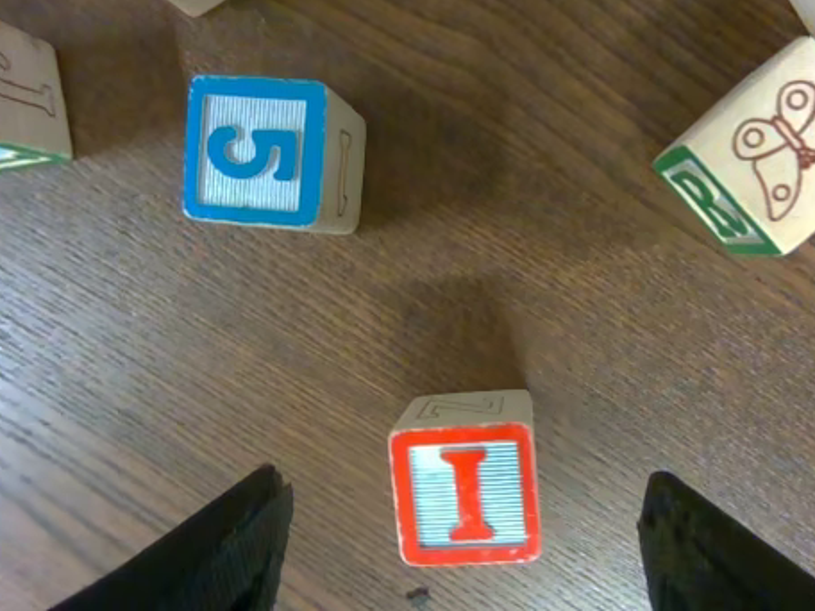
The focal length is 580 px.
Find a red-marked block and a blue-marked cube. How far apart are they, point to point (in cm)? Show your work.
Red-marked block: pixel (463, 476), depth ~ 11.8 cm
Blue-marked cube: pixel (277, 134), depth ~ 11.8 cm
Difference in the image plane ~ 7.9 cm
Depth difference = 11.8 - 11.8 = 0.0 cm
Total distance = sqrt(difference in the image plane**2 + depth difference**2) = sqrt(7.9**2 + 0.0**2) = 7.9 cm
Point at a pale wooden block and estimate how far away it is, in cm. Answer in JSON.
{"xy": [794, 145], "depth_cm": 10.9}
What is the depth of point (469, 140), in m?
0.145
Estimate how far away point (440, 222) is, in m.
0.147
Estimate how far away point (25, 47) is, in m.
0.142
